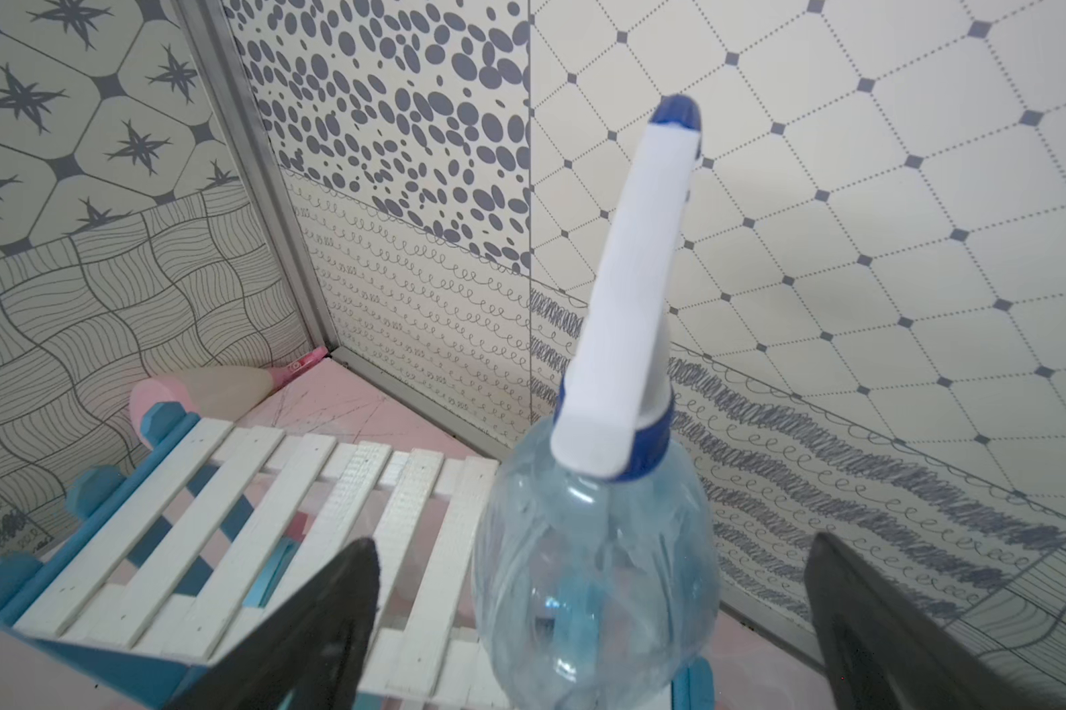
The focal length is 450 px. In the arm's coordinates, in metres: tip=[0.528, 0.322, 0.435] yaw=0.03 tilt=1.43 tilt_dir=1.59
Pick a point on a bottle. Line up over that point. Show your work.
Bottle: at (595, 561)
Where the gripper would land: (571, 679)
Error right in the image ≈ 0.003 m
Error up in the image ≈ 0.014 m
Image right, in the arm's axes = (cos(yaw), sin(yaw)) = (cos(0.03), sin(0.03)) = (1.000, 0.030)
Image up, in the arm's axes = (-sin(yaw), cos(yaw)) = (-0.030, 1.000)
Move = error right × image right + error up × image up = 0.003 × (1.000, 0.030) + 0.014 × (-0.030, 1.000) = (0.003, 0.014) m
New position = tip + move = (0.528, 0.322) + (0.003, 0.014) = (0.531, 0.336) m
Length of the move = √(0.003² + 0.014²) = 0.014 m
Lined up to begin with (within 0.02 m)? 0.014 < 0.02, so yes
